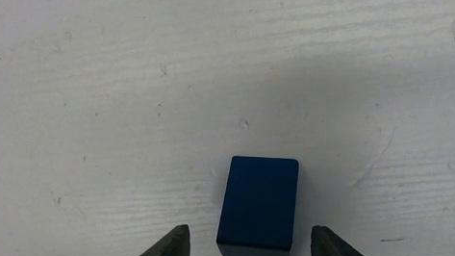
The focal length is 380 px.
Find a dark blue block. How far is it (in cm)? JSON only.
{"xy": [256, 223], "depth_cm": 14.7}
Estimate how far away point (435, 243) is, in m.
0.163
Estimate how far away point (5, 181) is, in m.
0.183
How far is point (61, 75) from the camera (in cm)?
16.2
